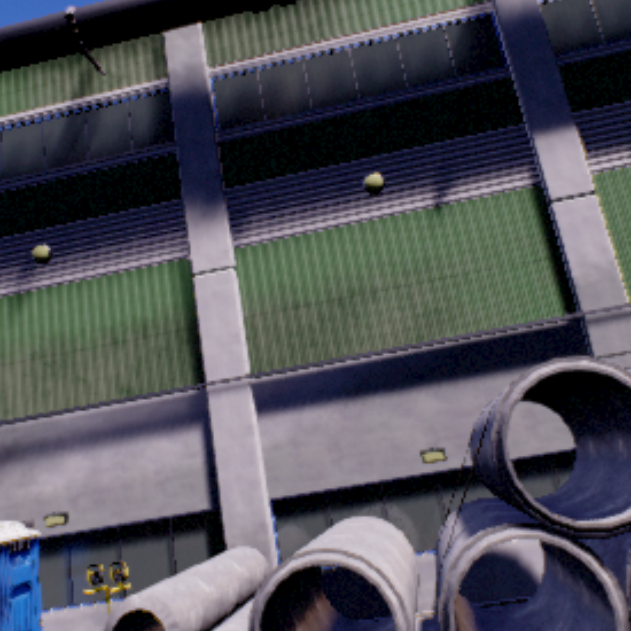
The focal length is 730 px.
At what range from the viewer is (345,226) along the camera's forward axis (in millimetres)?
16457

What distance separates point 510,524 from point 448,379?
6767 millimetres

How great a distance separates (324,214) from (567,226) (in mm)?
5249

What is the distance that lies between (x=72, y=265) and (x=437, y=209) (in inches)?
339

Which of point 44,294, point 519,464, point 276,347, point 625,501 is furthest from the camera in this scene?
point 44,294

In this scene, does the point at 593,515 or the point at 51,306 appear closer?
the point at 593,515

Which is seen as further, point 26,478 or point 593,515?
point 26,478

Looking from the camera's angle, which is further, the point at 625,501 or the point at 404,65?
the point at 404,65

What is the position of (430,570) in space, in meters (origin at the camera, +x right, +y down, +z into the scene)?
(2.22, 4.90, 14.96)

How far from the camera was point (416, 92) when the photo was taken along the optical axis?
16778 millimetres

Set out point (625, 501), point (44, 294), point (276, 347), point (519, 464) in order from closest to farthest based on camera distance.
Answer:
point (625, 501) → point (519, 464) → point (276, 347) → point (44, 294)

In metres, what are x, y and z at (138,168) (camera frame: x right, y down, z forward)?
(-4.32, -3.63, 17.47)

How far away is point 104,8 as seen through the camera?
16433 mm

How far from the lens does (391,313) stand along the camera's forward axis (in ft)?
52.4

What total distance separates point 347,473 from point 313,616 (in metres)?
3.13

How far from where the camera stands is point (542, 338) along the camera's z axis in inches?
607

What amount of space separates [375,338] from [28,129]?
10.4 meters

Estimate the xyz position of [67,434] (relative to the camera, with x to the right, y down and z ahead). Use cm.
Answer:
(-555, 257, 1654)

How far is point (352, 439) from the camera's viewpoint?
15610 millimetres

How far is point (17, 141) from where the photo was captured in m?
18.3

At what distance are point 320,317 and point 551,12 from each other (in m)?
9.00

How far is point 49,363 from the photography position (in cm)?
1690

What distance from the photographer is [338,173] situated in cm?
1670
